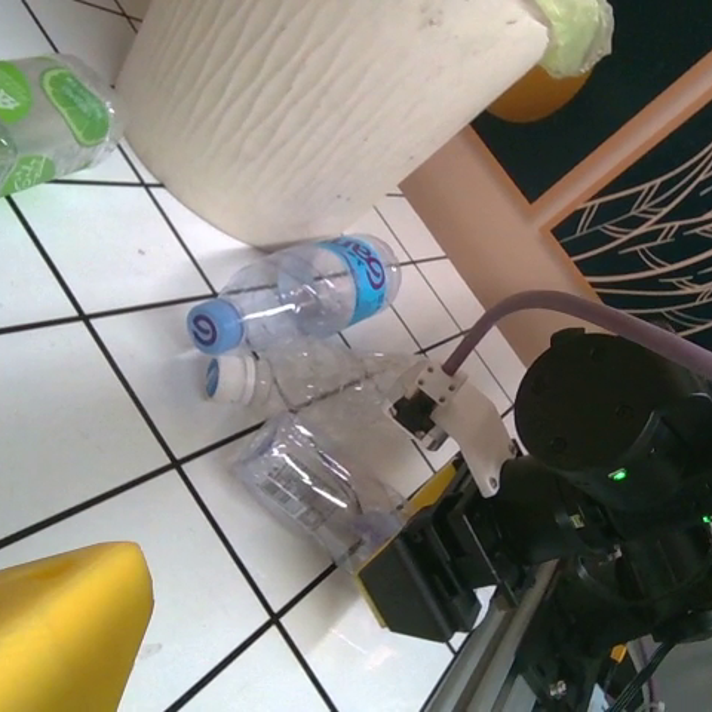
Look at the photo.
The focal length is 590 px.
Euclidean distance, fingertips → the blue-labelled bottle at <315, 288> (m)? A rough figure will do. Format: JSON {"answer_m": 0.34}
